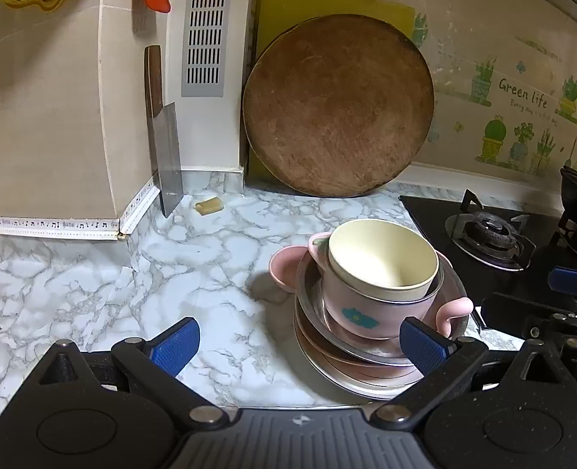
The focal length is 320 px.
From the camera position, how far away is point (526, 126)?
0.69 metres

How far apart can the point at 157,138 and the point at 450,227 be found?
0.58 meters

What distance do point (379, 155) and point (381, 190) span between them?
13.3 cm

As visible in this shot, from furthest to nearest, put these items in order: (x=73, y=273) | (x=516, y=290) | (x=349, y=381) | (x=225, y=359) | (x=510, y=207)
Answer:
(x=510, y=207) > (x=516, y=290) > (x=73, y=273) > (x=225, y=359) > (x=349, y=381)

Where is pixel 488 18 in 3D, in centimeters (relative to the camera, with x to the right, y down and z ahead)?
(49.4, -55.1, 54.5)

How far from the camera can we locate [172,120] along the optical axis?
20.88 inches

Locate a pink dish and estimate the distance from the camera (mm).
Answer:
(282, 267), 377 mm

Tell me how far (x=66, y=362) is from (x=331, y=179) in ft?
2.01

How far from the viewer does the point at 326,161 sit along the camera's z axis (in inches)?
24.45

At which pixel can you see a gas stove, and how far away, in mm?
(487, 233), 522 mm

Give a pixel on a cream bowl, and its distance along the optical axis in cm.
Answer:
(383,258), 35.3 cm

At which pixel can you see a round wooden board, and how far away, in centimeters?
(338, 105), 55.5 centimeters

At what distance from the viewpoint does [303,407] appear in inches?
11.02

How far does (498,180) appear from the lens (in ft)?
2.57

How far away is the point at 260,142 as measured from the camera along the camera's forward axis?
58.1 centimetres

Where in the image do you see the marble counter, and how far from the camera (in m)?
[91,284], 0.390 m

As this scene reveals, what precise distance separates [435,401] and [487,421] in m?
0.01

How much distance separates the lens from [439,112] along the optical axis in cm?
69.4

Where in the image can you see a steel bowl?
[451,297]

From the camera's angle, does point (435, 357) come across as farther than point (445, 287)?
No

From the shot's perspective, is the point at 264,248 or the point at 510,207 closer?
the point at 264,248

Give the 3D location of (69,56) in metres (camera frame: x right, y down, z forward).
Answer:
(-0.265, -0.215, 0.270)

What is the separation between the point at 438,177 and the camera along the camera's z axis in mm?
783
